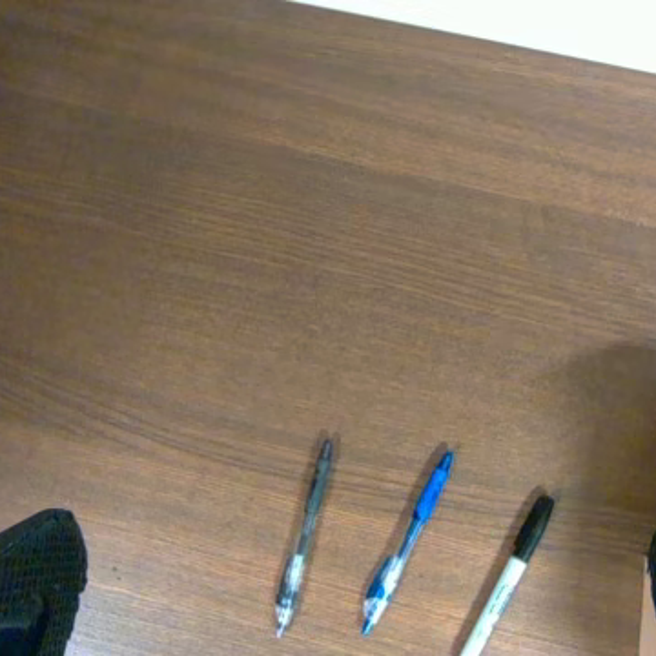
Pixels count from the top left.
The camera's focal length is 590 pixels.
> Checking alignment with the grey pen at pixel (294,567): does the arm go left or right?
Left for the grey pen at pixel (294,567).
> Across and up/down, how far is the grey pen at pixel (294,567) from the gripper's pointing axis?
Aligning the claw with the grey pen at pixel (294,567) in the gripper frame takes 6.0 cm to the left and 27.6 cm down.
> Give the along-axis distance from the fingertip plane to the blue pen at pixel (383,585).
Approximately 23.3 cm.
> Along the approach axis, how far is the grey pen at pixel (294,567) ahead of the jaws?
24.2 cm more.
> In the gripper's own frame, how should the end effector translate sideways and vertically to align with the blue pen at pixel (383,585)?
Shift 0.6 cm to the right and 28.5 cm down.
